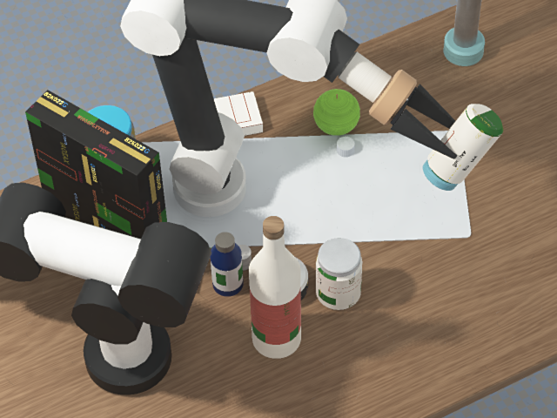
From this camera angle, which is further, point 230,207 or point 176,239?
point 230,207

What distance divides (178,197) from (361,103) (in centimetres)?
37.7

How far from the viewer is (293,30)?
2.369m

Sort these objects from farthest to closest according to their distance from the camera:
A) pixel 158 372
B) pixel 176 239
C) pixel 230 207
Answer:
pixel 230 207 > pixel 158 372 > pixel 176 239

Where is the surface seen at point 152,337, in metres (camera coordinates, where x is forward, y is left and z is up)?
(2.521, 0.192, -0.196)

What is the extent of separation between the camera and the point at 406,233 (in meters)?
2.669

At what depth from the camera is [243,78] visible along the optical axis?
12.635ft

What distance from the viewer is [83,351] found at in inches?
98.89

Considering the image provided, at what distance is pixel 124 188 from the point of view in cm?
244.4

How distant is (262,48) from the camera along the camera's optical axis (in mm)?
2403

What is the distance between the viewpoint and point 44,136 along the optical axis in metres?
2.482

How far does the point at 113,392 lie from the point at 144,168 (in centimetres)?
35.5

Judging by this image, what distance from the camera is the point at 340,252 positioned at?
2.523 metres

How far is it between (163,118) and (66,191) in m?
1.228

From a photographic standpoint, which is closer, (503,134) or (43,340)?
(43,340)

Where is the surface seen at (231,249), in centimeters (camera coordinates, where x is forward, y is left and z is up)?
(252.2, 7.3, -6.2)

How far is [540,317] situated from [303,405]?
40.3 centimetres
